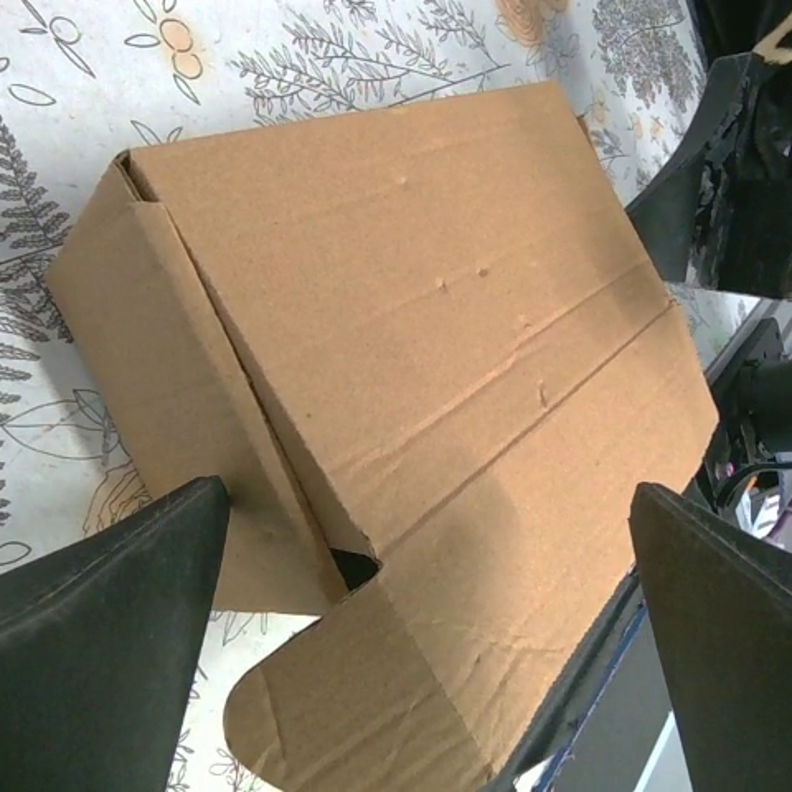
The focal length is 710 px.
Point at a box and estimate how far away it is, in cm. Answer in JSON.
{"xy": [378, 322], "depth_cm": 16.1}
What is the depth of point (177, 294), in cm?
13.3
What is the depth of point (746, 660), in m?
0.094
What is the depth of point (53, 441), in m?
0.162
